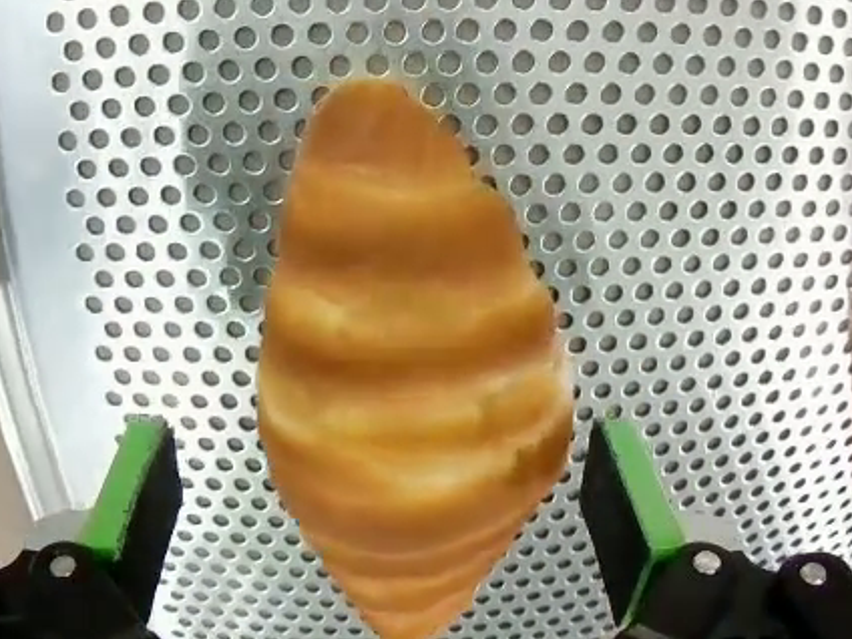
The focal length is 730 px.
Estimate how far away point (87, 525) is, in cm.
9.7
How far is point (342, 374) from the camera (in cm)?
13.2
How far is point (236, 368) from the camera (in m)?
0.178
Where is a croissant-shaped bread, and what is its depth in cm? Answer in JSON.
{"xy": [412, 374], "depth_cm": 13.1}
